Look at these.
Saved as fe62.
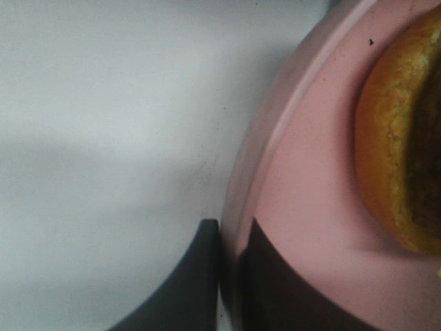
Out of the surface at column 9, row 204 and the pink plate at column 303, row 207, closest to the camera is the pink plate at column 303, row 207.
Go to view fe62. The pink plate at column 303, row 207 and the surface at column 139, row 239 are 0.11 m apart.
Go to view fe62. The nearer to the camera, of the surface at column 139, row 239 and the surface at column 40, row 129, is the surface at column 40, row 129.
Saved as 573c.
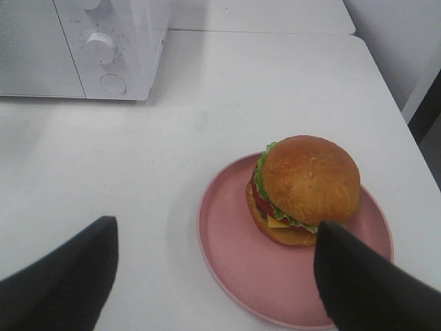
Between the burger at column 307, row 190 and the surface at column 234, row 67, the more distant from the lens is the surface at column 234, row 67.
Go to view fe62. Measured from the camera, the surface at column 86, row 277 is 0.18 m away.
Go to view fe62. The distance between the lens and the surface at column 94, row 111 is 0.17 m.
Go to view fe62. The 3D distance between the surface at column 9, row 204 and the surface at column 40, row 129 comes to 0.04 m.
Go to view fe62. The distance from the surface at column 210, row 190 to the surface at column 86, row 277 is 0.08 m.
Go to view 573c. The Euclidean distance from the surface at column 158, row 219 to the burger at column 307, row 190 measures 0.17 m.
